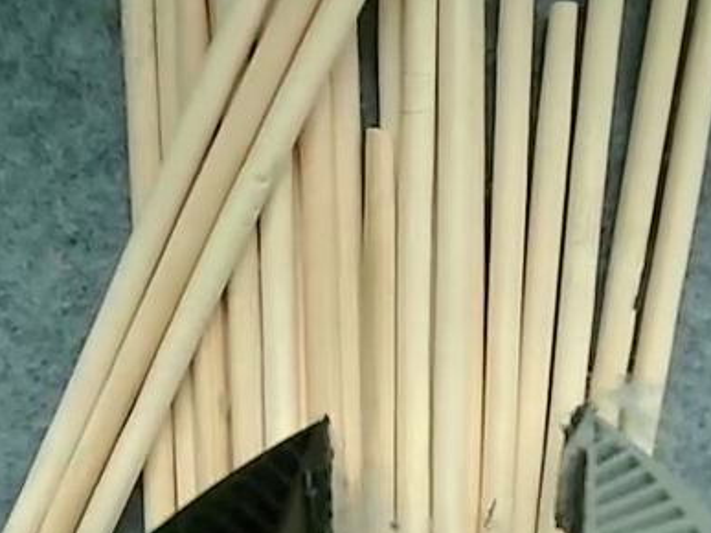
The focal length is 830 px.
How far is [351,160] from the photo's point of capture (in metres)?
0.13

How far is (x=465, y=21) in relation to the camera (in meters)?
0.12

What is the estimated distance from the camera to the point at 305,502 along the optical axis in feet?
0.38

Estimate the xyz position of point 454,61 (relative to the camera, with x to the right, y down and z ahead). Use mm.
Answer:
(15, -30, 124)

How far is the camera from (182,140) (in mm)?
124

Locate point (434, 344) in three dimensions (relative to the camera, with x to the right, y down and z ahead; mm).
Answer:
(12, 12, 129)

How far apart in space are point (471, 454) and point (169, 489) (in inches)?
1.95

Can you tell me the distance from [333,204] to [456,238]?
1.9cm

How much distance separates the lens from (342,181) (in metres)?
0.13

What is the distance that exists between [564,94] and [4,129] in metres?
0.09

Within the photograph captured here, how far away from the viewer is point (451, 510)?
0.430 feet

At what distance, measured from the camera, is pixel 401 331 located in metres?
0.13

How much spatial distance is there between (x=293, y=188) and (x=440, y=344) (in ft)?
0.11

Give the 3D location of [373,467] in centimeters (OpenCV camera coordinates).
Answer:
(0.3, 3.2, 13.2)

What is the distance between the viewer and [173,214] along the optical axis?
12.6cm

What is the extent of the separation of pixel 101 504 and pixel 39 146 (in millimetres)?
59

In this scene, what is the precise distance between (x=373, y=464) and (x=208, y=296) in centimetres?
3.7

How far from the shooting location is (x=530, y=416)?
13.1 cm

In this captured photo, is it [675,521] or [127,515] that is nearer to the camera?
[675,521]
